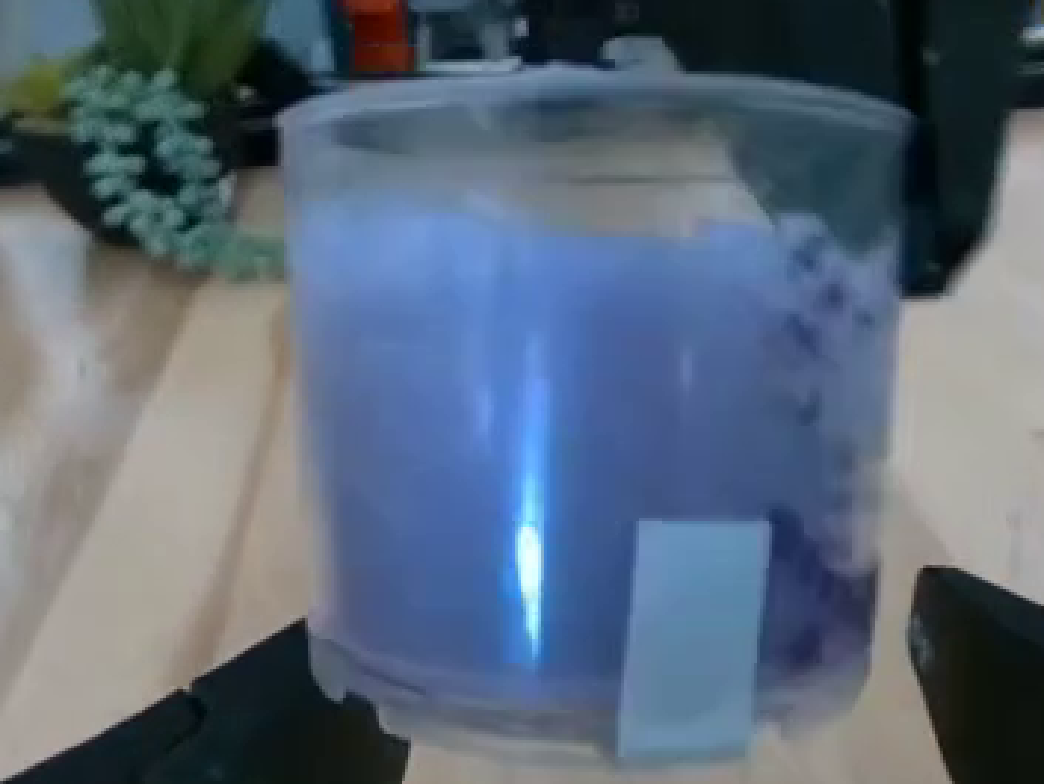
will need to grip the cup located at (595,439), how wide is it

4.5 cm wide.

